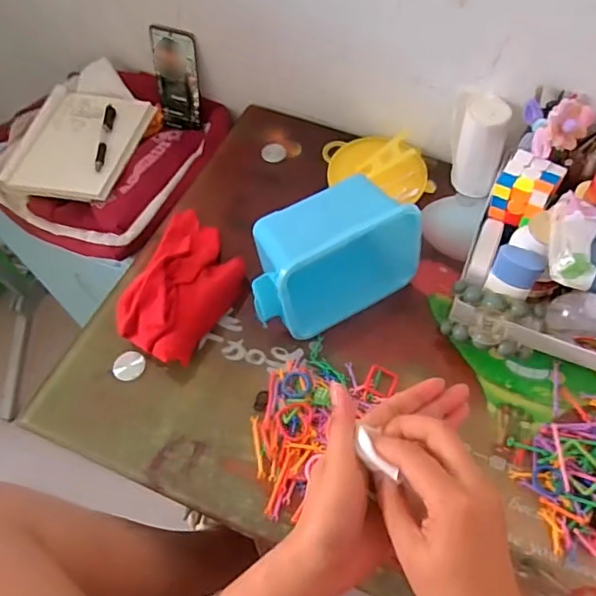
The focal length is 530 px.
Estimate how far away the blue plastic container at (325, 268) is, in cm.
59.5
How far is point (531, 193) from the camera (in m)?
0.553
